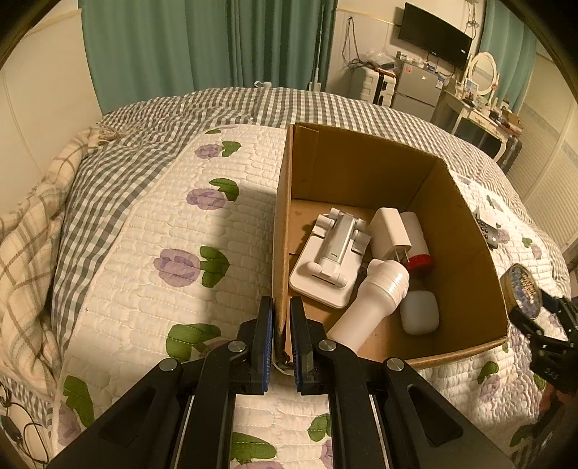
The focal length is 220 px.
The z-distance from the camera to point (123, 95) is 641 millimetres.
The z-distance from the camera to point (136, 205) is 227 millimetres.
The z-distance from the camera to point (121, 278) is 168 millimetres.
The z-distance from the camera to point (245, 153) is 318 millimetres.
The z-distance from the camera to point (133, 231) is 205 millimetres.
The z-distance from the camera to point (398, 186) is 250 millimetres.
